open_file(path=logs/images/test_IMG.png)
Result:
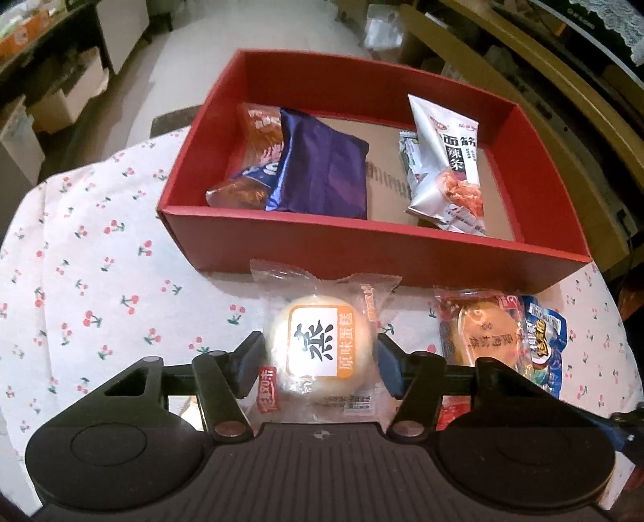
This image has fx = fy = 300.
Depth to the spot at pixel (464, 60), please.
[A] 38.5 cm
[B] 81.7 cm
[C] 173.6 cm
A

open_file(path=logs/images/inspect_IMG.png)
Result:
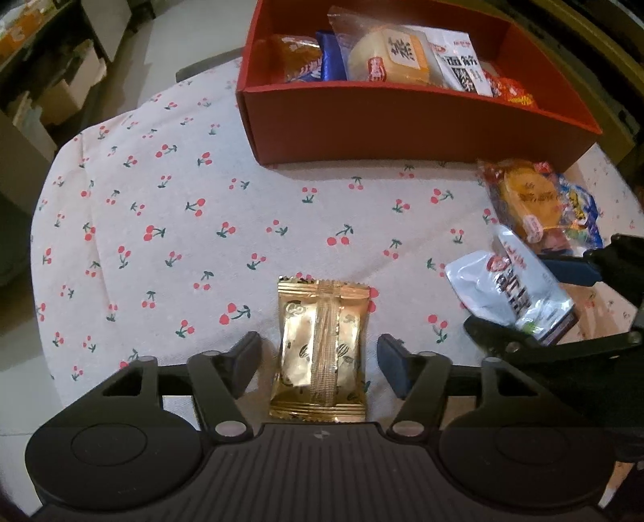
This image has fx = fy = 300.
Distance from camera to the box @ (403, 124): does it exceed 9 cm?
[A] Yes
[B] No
A

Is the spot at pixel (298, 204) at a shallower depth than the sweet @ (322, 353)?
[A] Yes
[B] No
B

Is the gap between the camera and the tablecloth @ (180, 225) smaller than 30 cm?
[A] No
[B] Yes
B

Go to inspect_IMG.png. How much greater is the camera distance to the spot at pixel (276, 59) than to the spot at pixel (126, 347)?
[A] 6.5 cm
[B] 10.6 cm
A

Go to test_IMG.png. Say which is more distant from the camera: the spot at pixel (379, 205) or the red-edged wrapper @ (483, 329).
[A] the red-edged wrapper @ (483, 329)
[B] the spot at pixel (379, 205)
B

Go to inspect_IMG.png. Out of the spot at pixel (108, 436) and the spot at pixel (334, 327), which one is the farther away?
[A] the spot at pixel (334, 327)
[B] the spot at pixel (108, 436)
A

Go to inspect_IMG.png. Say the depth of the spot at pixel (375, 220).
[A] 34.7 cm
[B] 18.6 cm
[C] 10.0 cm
B

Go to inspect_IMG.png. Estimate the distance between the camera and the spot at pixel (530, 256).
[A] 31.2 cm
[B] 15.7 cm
B

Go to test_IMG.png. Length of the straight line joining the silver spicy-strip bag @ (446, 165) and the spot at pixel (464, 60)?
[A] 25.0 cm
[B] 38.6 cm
B

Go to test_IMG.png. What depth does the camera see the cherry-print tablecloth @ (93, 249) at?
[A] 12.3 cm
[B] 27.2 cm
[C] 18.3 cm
C

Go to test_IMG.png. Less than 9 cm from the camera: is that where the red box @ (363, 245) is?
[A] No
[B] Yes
A

